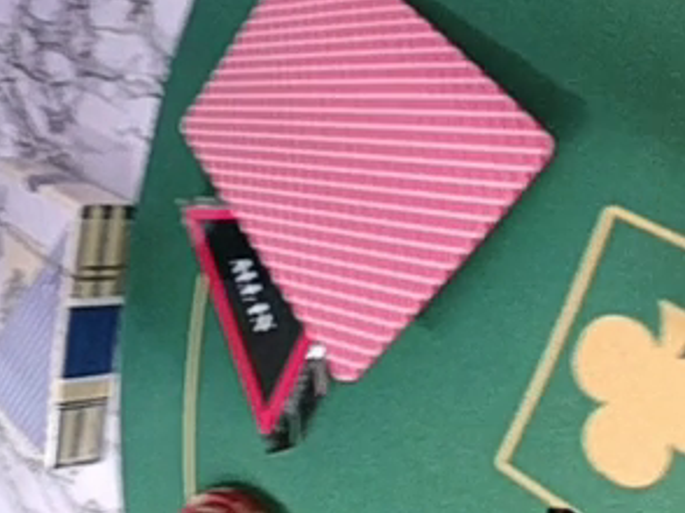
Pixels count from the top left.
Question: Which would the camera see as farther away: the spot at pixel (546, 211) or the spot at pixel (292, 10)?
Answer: the spot at pixel (292, 10)

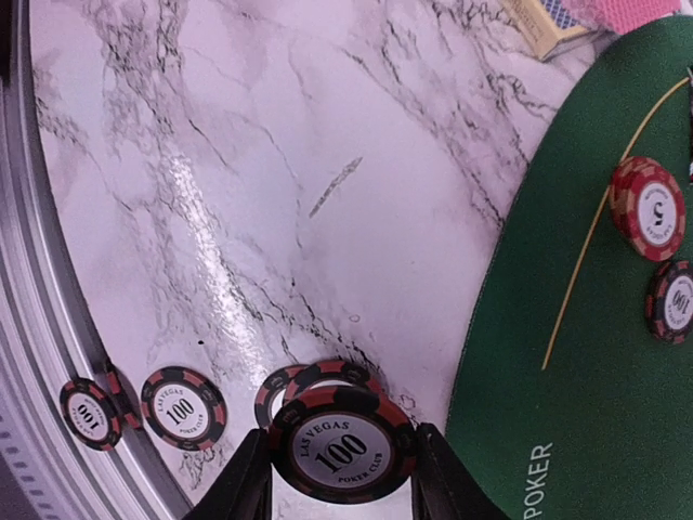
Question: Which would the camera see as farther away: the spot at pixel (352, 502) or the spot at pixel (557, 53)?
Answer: the spot at pixel (557, 53)

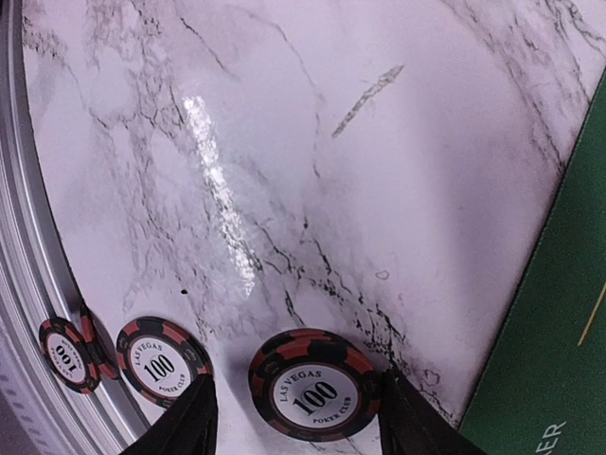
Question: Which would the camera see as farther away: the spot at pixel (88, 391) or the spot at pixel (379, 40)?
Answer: the spot at pixel (88, 391)

